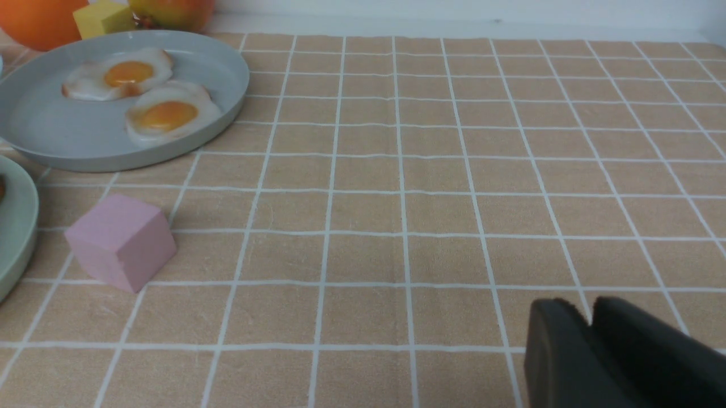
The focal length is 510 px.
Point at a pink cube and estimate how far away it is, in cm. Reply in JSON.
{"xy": [120, 241], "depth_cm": 26.1}
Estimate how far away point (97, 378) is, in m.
0.243
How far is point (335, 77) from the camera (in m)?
0.456
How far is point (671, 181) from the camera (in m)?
0.363
